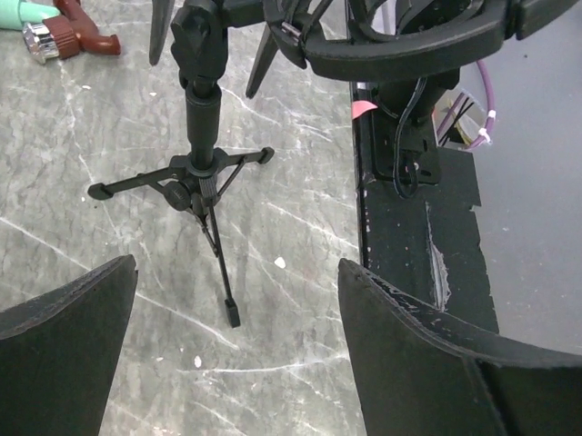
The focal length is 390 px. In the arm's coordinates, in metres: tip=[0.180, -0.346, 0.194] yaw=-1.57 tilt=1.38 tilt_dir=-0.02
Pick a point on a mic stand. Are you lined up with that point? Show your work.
Mic stand: pixel (203, 20)
Where the gripper would land if lowered vertically: (219, 349)
Offset right in the image ~ -0.019 m
Offset up in the image ~ 0.095 m
Image right, in the arm's axes = (cos(yaw), sin(yaw)) = (cos(-1.57), sin(-1.57)) = (0.001, -1.000)
Image up, in the arm's axes = (-sin(yaw), cos(yaw)) = (1.000, 0.001)
Move = offset right * image right + offset up * image up = -0.019 * (0.001, -1.000) + 0.095 * (1.000, 0.001) = (0.095, 0.019) m
Target = tip + move = (0.180, -0.346) + (0.095, 0.019) = (0.275, -0.327) m
Distance to move = sqrt(0.095**2 + 0.019**2) = 0.097 m
Lined up (within 0.02 m)? 0.097 >= 0.02, so no
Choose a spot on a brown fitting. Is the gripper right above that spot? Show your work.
Brown fitting: pixel (77, 36)
Where the gripper would land if lowered vertically: (219, 349)
Offset right in the image ~ -0.158 m
Offset up in the image ~ 0.293 m
Image right, in the arm's axes = (cos(yaw), sin(yaw)) = (cos(-1.57), sin(-1.57)) = (0.001, -1.000)
Image up, in the arm's axes = (-sin(yaw), cos(yaw)) = (1.000, 0.001)
Move = offset right * image right + offset up * image up = -0.158 * (0.001, -1.000) + 0.293 * (1.000, 0.001) = (0.293, 0.158) m
Target = tip + move = (0.180, -0.346) + (0.293, 0.158) = (0.473, -0.188) m
Distance to move = sqrt(0.293**2 + 0.158**2) = 0.333 m
Lined up (within 0.02 m)? 0.333 >= 0.02, so no
